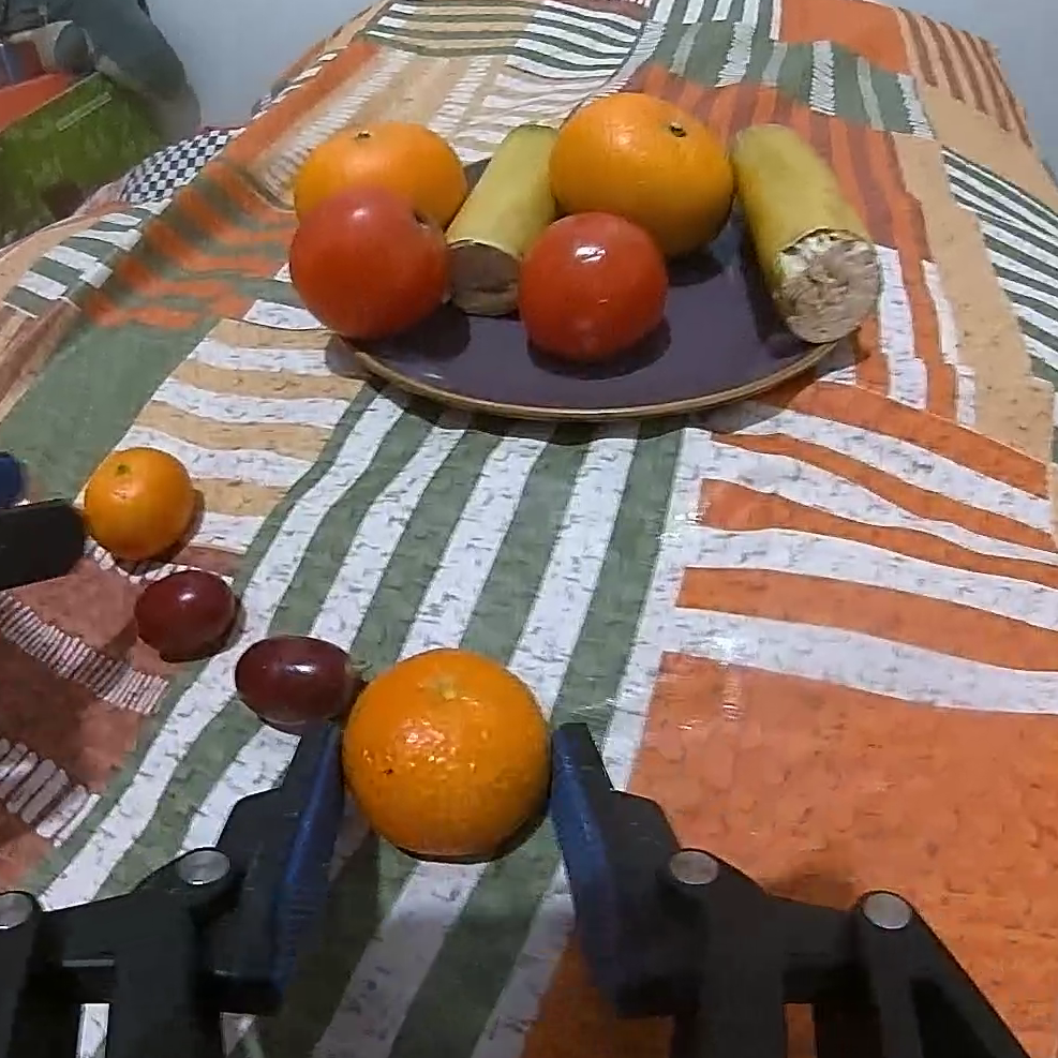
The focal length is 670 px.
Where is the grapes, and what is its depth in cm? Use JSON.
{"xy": [185, 610], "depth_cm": 15.0}
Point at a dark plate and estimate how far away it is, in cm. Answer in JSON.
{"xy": [705, 356], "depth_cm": 17.9}
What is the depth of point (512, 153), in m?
0.223
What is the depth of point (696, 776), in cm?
11.6
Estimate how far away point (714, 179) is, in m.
0.176
